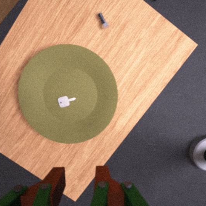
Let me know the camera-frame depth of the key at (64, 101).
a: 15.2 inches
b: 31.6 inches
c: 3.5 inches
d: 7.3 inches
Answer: a
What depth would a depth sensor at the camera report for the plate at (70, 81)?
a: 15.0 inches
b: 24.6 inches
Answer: a
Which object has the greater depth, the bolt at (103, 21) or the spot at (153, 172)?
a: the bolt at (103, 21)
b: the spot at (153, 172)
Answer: b
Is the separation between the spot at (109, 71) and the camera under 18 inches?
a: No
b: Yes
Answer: b
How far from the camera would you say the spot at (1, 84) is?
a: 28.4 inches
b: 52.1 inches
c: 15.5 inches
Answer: c
